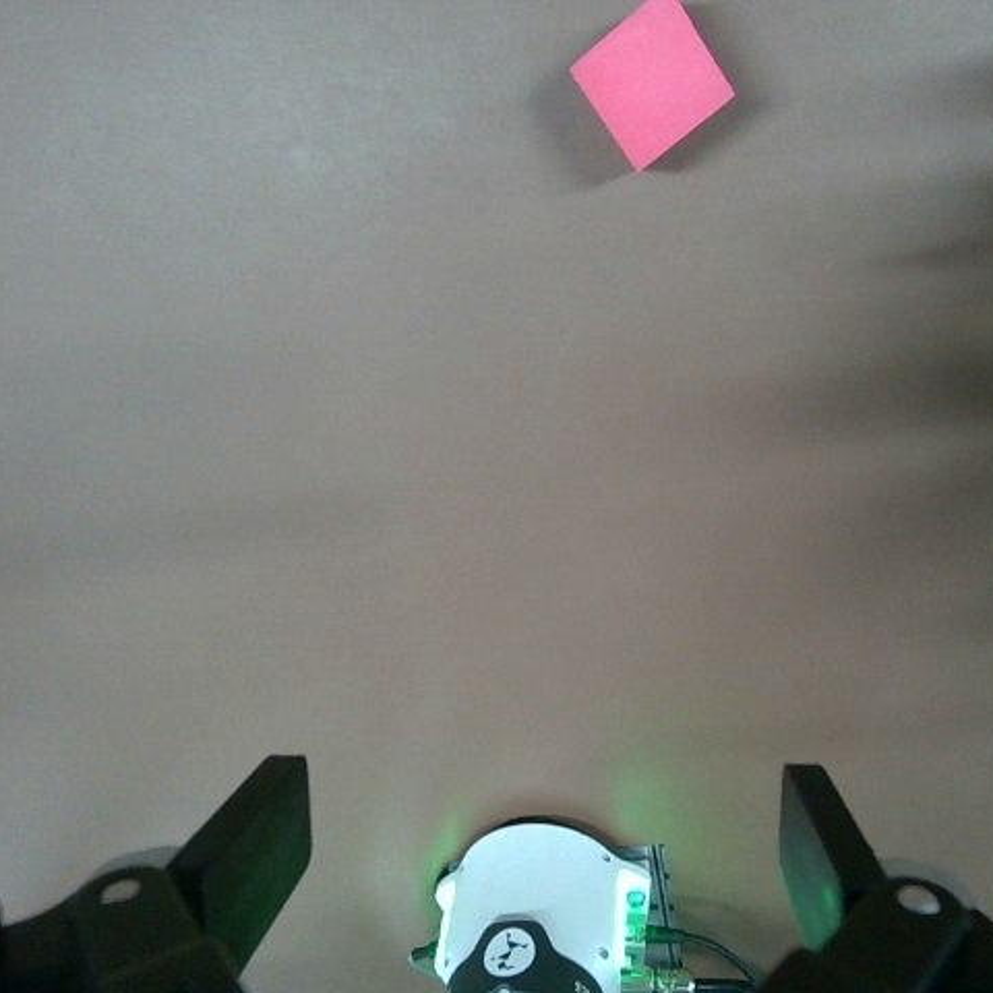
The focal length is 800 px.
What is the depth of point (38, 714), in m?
0.65
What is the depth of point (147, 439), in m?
0.55
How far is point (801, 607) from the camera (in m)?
0.58
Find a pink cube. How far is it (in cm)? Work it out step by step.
Position in the image: (652, 77)
Opposite edges: (599, 115), (704, 45)
Apparent size = sqrt((704 - 599)^2 + (115 - 45)^2) = 126 px
Actual size ≈ 5.9 cm
Depth = focal length * actual size / apparent size = 800 * 5.9 / 126 = 37.5 cm
